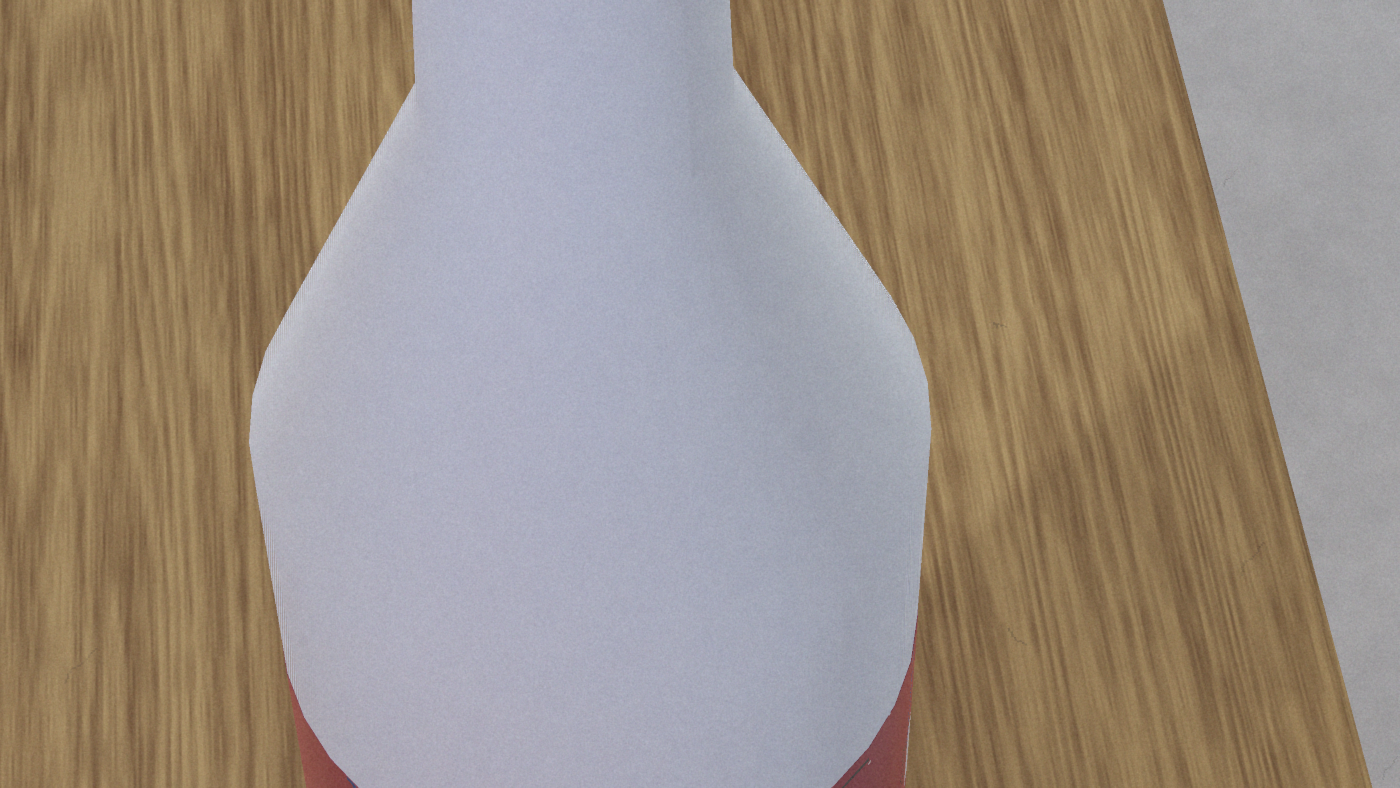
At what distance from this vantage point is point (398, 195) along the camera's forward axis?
1.168ft

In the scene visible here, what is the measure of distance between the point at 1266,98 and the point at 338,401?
1369 mm

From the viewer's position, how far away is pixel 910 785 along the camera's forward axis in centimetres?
58.2

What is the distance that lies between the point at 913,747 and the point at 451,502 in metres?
0.237

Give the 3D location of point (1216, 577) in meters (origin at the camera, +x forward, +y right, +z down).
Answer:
(0.608, 0.089, 0.032)

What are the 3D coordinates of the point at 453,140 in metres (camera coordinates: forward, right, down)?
(0.343, -0.024, -0.025)

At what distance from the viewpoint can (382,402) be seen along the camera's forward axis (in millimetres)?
364

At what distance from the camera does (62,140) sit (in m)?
0.673

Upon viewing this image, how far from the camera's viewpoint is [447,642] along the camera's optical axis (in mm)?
370

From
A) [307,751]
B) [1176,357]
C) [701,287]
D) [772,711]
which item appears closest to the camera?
[701,287]

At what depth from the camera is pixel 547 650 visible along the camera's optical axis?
368 millimetres

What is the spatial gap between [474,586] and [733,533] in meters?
0.027

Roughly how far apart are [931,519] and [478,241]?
277mm

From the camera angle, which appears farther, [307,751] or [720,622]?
[307,751]

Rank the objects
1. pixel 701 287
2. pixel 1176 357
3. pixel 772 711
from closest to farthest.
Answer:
pixel 701 287
pixel 772 711
pixel 1176 357

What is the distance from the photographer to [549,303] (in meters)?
0.349

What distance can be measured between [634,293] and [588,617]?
37 millimetres

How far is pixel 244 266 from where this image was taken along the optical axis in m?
0.653

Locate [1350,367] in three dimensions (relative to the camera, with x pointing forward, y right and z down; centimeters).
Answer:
(159.1, 29.3, -1.2)

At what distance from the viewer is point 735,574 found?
0.368 meters

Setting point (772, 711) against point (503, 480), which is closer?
point (503, 480)
